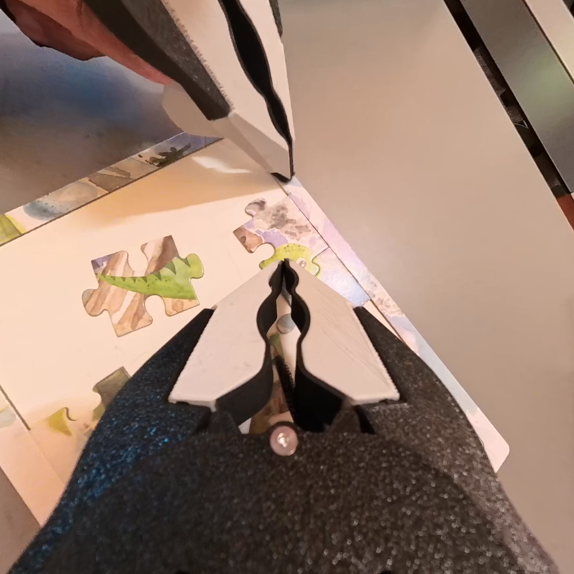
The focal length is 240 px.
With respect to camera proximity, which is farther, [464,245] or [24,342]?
[464,245]

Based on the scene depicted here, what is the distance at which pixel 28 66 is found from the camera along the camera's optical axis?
0.501 feet

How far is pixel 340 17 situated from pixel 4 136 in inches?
10.65

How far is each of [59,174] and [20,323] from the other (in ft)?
0.289

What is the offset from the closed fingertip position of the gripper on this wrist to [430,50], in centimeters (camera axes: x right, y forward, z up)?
(13.5, 7.4, 20.7)

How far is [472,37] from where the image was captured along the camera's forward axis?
0.820 ft

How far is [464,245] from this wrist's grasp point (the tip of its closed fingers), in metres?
0.146

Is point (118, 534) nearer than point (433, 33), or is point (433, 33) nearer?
point (118, 534)

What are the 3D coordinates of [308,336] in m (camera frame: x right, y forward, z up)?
(0.007, 0.082, -0.017)

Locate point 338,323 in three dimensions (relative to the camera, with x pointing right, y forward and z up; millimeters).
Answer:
(19, 88, -13)

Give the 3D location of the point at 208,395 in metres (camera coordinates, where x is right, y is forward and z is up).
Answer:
(-0.021, 0.064, -0.029)

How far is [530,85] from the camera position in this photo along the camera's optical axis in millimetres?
243

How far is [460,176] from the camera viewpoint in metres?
0.203

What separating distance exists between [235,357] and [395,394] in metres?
0.047

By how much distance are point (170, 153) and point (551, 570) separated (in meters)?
0.216

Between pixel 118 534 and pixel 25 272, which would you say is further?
pixel 25 272

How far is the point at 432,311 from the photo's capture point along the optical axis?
17.3 cm

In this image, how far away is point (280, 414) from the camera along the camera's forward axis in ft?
0.459

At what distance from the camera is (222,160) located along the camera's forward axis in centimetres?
16.6

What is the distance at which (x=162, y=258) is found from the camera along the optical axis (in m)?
0.146

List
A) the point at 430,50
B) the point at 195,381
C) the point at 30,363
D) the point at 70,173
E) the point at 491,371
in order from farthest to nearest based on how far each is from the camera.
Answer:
the point at 430,50 → the point at 491,371 → the point at 70,173 → the point at 30,363 → the point at 195,381

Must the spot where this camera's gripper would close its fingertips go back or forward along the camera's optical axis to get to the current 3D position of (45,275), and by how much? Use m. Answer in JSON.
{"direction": "back", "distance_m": 0.020}

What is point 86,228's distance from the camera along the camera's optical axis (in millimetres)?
141

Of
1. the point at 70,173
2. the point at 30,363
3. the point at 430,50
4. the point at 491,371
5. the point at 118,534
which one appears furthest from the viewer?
the point at 430,50

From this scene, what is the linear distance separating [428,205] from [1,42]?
0.308 meters

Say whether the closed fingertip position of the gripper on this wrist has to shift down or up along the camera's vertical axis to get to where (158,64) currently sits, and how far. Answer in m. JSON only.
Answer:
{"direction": "up", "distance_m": 0.063}

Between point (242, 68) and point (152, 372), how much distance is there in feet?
0.418
